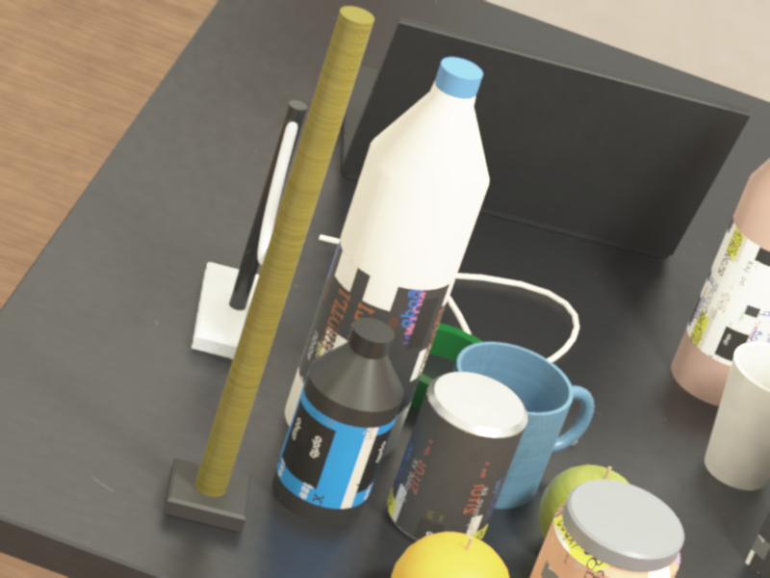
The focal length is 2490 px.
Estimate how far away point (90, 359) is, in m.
1.86
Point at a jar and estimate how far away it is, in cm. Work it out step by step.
Position in the image: (611, 535)
Edges: (550, 528), (681, 528)
Size in pixels = 681 - 550 = 131 px
Real size ~ 8.9 cm
Distance from the camera = focal length * real size / size in pixels = 2490 * 8.9 / 131 = 169.2 cm
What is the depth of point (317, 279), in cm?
204.8
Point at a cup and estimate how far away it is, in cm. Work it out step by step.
Position in the image: (743, 422)
Edges: (737, 348), (737, 487)
Size in pixels = 487 - 348 = 139 px
Real size ~ 11.2 cm
Distance from the camera = focal length * real size / size in pixels = 2490 * 11.2 / 139 = 200.6 cm
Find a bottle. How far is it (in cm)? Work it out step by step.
Position in the image: (406, 231)
Edges: (342, 231), (458, 269)
Size in pixels = sqrt((458 - 342)**2 + (269 - 231)**2) = 122 px
Real size ~ 8.7 cm
Distance from the camera = focal length * real size / size in pixels = 2490 * 8.7 / 122 = 177.6 cm
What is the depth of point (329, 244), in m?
2.10
